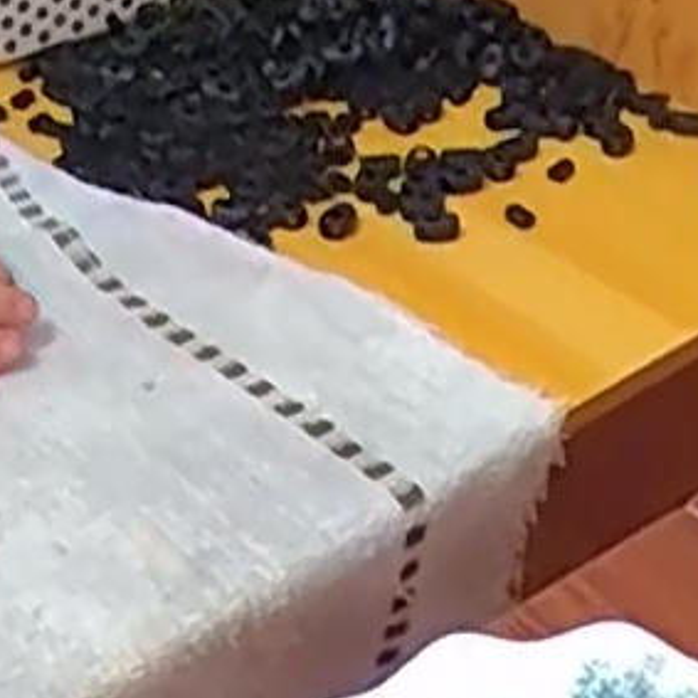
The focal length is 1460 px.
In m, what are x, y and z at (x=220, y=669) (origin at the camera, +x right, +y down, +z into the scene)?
(-0.045, 0.114, 0.515)

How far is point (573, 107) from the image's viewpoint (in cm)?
78.0

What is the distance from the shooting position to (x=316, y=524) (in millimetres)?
534

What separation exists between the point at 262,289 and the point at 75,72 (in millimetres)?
243

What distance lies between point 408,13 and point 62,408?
358 mm

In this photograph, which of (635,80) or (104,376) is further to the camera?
(635,80)

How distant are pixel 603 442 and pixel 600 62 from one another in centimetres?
29.2

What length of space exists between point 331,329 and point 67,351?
4.46 inches

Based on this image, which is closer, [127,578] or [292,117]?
[127,578]

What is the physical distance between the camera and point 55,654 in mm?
488

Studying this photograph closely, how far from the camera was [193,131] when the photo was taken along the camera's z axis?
74.4 centimetres

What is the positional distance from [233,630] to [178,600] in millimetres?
22

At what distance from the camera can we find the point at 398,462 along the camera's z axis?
0.56 metres

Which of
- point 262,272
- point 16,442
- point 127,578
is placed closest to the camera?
point 127,578

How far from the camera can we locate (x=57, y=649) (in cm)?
49.0

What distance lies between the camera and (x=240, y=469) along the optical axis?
1.838 ft

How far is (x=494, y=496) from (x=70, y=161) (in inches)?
11.66

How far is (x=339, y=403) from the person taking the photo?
591mm

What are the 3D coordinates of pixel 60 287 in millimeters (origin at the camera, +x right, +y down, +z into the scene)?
(-130, -28, 652)

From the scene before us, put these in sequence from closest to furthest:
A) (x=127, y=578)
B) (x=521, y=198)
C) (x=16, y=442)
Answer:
(x=127, y=578)
(x=16, y=442)
(x=521, y=198)

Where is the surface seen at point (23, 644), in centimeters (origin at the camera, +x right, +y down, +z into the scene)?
(-11.1, 10.1, 48.9)

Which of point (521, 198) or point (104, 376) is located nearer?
point (104, 376)

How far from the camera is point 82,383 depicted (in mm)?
604
